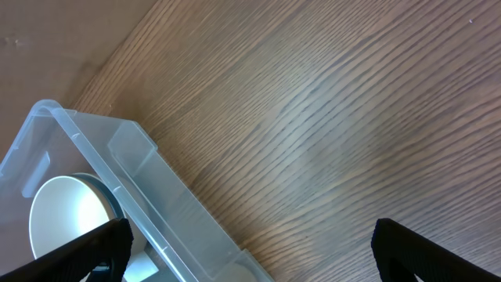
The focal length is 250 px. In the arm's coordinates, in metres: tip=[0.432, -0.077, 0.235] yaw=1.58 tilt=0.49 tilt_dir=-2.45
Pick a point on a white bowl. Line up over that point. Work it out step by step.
White bowl: pixel (67, 219)
Going straight down, the gripper lands at: (310, 158)
Error right in the picture ≈ -0.364 m
Error up in the picture ≈ -0.106 m
Picture right, in the arm's axes = (cos(yaw), sin(yaw)) = (cos(1.58), sin(1.58)) = (-0.009, 1.000)
Picture up, in the arm's axes = (-sin(yaw), cos(yaw)) = (-1.000, -0.009)
Move = error right * picture right + error up * picture up = -0.364 * (-0.009, 1.000) + (-0.106) * (-1.000, -0.009) = (0.109, -0.363) m
Target = tip + move = (0.432, -0.077) + (0.109, -0.363) = (0.541, -0.440) m
Length of the move = sqrt(0.109^2 + (-0.363)^2) = 0.379 m
Lined up before moving (within 0.02 m)? 0.379 >= 0.02, so no
